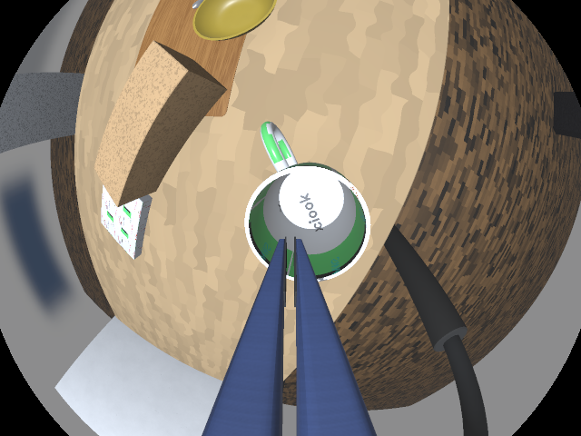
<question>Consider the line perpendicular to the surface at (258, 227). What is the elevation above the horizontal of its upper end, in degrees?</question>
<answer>1</answer>
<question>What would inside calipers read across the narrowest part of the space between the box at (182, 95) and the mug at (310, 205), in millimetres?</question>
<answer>78</answer>
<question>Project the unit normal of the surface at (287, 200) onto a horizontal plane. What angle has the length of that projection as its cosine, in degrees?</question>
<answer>90</answer>
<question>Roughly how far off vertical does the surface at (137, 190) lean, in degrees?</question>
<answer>0</answer>
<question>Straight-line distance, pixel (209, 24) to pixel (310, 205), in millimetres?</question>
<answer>269</answer>
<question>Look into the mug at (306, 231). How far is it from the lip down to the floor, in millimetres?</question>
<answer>85</answer>
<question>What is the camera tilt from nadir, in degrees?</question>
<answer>23</answer>
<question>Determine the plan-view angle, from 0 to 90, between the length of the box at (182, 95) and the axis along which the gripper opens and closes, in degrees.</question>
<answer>43</answer>
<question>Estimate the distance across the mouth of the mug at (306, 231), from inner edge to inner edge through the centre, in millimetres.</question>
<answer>84</answer>
